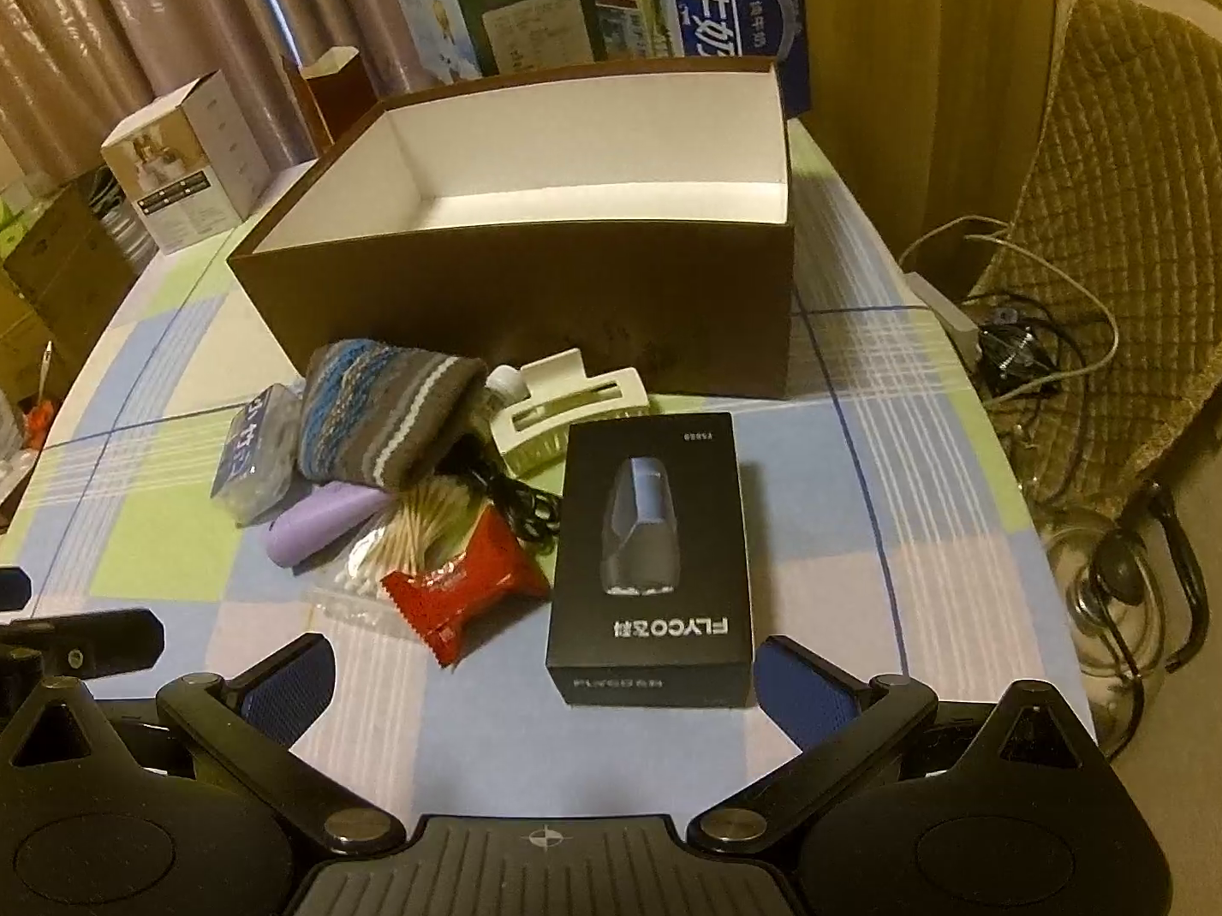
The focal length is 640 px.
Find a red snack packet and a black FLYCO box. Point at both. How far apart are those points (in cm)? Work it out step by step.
Red snack packet: pixel (439, 599), depth ~ 28.7 cm
Black FLYCO box: pixel (653, 596), depth ~ 24.6 cm
Offset across the image ~ 9.1 cm
Depth offset = 28.7 - 24.6 = 4.1 cm
Straight-line distance = sqrt(offset across the image**2 + depth offset**2) = sqrt(9.1**2 + 4.1**2) = 10.0 cm
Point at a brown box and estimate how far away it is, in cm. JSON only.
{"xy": [472, 252], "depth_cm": 31.3}
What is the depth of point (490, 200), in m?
0.541
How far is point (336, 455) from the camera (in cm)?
33.2
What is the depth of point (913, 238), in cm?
79.1
